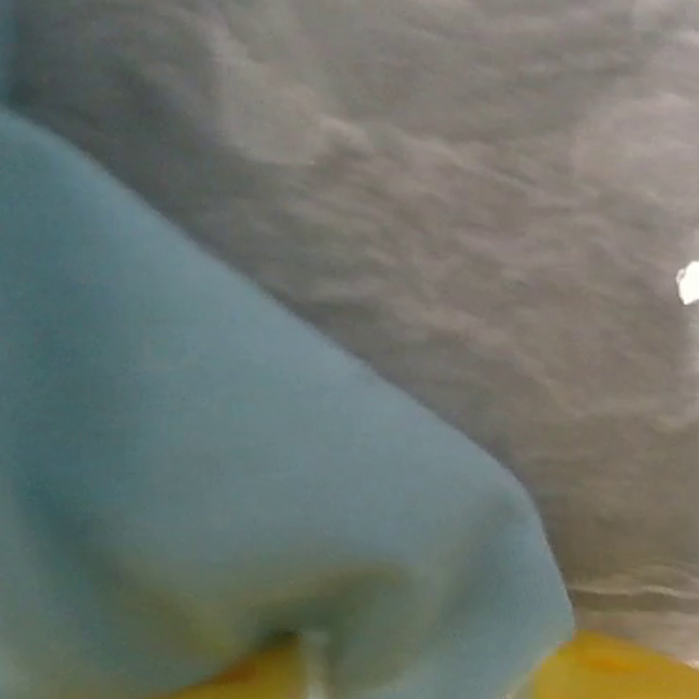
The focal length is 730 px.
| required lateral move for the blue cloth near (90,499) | left |
